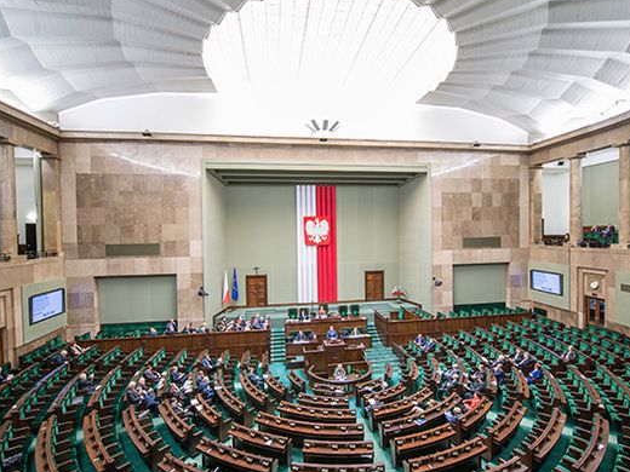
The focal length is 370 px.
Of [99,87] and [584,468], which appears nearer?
[584,468]

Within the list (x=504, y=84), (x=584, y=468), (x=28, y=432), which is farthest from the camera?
(x=504, y=84)

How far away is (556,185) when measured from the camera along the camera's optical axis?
78.2ft

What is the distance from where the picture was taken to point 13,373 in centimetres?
1084

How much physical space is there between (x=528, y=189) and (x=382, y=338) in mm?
10535

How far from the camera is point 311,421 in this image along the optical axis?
7988mm

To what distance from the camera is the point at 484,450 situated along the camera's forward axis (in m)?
6.28

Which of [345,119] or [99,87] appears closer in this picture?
[99,87]

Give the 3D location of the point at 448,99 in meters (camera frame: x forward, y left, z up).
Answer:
(16.42, -5.93, 6.02)

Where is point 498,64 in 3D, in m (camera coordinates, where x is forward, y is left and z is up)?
(12.79, -6.35, 5.92)

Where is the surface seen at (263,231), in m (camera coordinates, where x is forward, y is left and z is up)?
(20.08, 2.72, 0.22)

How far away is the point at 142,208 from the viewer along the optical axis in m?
15.7

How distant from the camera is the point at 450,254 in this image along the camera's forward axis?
1758 cm

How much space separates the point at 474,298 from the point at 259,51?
14510 mm

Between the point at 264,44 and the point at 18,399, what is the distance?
40.2ft

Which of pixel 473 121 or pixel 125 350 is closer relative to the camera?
pixel 125 350

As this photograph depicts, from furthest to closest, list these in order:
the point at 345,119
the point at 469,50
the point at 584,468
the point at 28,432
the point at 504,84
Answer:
the point at 345,119
the point at 504,84
the point at 469,50
the point at 28,432
the point at 584,468

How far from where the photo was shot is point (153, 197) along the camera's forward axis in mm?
15769

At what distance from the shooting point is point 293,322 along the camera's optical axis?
15.1 meters

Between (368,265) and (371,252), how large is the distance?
75cm

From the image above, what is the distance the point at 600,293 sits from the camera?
14192mm

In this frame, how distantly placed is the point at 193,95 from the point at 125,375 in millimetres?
11229

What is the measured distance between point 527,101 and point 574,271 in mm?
7476
